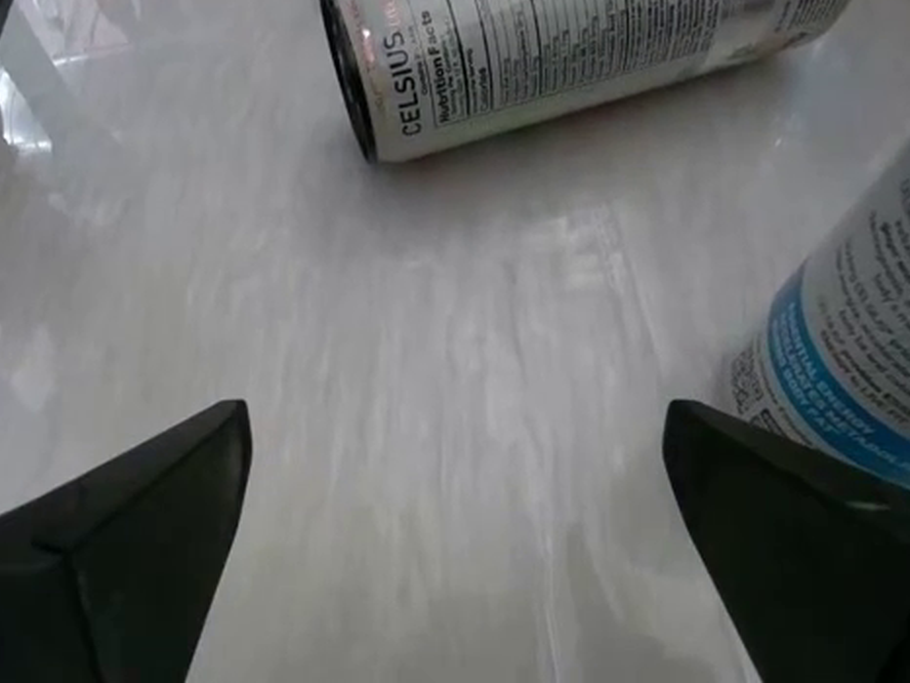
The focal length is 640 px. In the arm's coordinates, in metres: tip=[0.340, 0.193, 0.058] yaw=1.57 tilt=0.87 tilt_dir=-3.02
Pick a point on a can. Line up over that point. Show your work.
Can: at (469, 57)
Where the gripper would land: (478, 517)
Error right in the image ~ 0.006 m
Error up in the image ~ 0.112 m
Image right, in the arm's axes = (cos(yaw), sin(yaw)) = (cos(1.57), sin(1.57)) = (0.001, 1.000)
Image up, in the arm's axes = (-sin(yaw), cos(yaw)) = (-1.000, 0.001)
Move = error right * image right + error up * image up = 0.006 * (0.001, 1.000) + 0.112 * (-1.000, 0.001) = (-0.112, 0.006) m
Goal = tip + move = (0.340, 0.193) + (-0.112, 0.006) = (0.228, 0.199) m
Length of the move = sqrt((-0.112)**2 + 0.006**2) = 0.112 m
Lined up before moving (within 0.02 m)? 0.112 >= 0.02, so no
